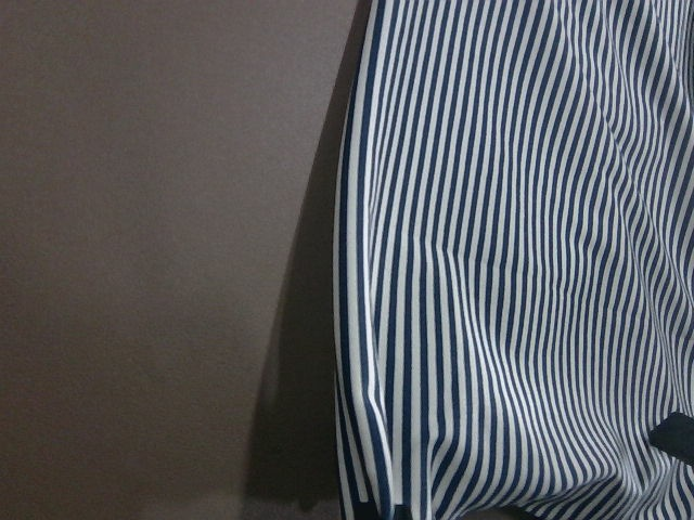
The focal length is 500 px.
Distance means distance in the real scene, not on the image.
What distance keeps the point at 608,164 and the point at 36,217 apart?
0.255 m

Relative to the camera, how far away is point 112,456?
5.70 inches

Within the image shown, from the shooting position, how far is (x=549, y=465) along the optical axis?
0.206 metres

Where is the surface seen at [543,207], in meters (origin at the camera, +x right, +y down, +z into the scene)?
(0.095, -0.027, 0.244)

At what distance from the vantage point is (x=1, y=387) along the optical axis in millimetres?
133

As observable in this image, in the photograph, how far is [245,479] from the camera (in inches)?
6.44

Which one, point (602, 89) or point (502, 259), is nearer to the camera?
point (502, 259)

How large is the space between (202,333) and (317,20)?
0.126 m

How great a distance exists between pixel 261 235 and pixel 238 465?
0.076 metres

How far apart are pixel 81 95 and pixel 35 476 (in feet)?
0.355

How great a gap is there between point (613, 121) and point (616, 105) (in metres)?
0.011

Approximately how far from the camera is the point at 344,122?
0.640 ft

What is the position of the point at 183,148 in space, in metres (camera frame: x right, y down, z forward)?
(-0.053, -0.037, 0.163)

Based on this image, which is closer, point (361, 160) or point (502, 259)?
point (361, 160)

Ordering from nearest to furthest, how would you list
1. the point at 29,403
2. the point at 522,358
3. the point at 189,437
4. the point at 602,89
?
the point at 29,403 < the point at 189,437 < the point at 522,358 < the point at 602,89

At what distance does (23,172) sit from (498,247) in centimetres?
17.8

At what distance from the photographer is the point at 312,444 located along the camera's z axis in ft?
0.578

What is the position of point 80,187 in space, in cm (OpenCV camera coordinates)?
(-7.8, -2.2, 14.7)

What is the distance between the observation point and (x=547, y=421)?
21.5 centimetres

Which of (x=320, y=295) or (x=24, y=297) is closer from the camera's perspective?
(x=24, y=297)

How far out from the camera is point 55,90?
146 millimetres

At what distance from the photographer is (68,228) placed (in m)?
0.144

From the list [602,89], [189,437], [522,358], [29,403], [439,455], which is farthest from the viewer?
[602,89]
